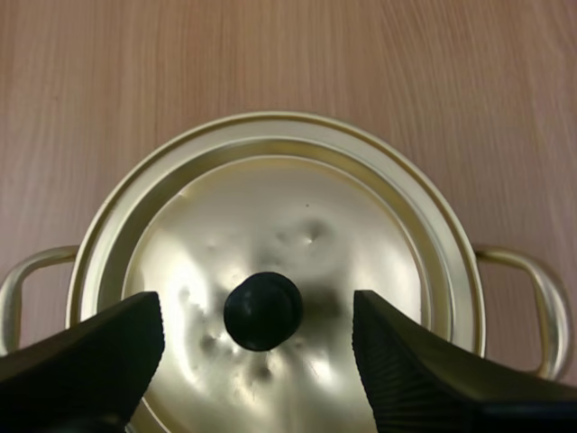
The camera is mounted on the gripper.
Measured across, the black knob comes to 1.2 in.
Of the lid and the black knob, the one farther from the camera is the lid.
